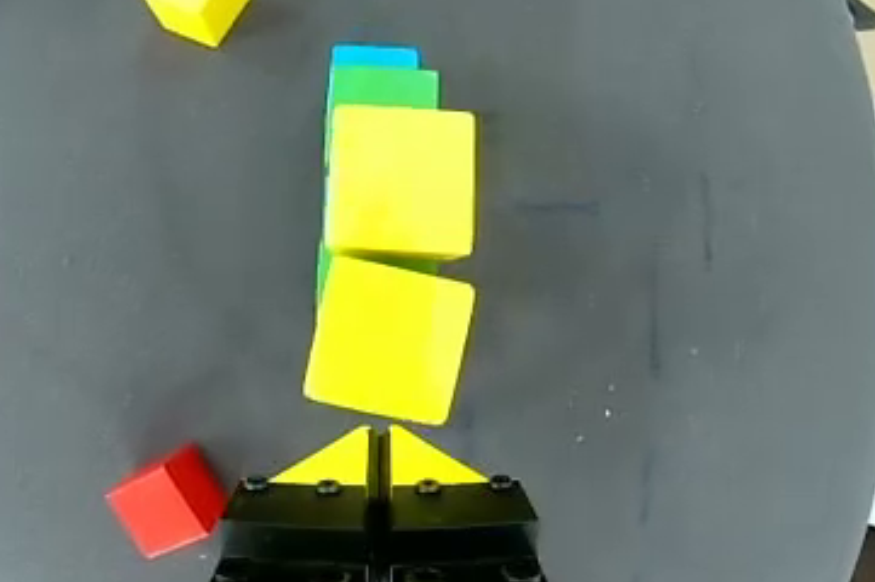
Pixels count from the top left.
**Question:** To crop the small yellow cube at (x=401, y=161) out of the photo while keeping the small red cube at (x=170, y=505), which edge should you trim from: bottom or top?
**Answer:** top

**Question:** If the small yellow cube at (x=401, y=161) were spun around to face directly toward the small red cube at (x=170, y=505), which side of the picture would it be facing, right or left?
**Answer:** left

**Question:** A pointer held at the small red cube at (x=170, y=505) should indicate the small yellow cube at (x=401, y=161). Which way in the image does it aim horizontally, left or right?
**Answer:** right

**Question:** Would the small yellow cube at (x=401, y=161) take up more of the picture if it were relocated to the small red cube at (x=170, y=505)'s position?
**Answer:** no

